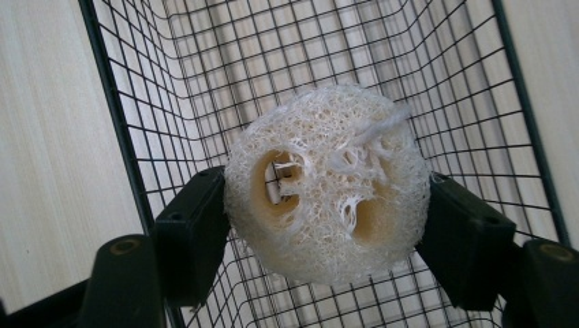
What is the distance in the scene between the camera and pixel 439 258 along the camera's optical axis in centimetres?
7.7

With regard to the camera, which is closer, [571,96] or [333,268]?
[333,268]

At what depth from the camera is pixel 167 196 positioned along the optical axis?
0.611ft

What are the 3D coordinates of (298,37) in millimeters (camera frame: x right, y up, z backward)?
(6, 79, -185)

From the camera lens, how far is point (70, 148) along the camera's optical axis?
18.7 centimetres

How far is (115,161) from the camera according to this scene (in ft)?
0.614

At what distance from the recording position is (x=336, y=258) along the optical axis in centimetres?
7.8

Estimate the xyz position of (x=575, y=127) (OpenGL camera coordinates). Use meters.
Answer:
(0.175, 0.022, -0.181)

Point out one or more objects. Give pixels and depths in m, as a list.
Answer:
- pale loofah sponge [328,185]: 0.075 m

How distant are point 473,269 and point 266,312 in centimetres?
14.9

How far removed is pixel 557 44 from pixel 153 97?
0.825 feet

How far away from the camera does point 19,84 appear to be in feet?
0.615

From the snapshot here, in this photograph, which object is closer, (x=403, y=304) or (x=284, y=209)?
(x=284, y=209)

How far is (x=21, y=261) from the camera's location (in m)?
0.188

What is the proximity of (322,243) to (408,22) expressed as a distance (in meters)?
0.165

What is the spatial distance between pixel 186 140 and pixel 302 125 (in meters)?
0.131

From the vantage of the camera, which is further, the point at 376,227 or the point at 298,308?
the point at 298,308

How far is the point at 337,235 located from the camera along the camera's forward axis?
0.076 meters
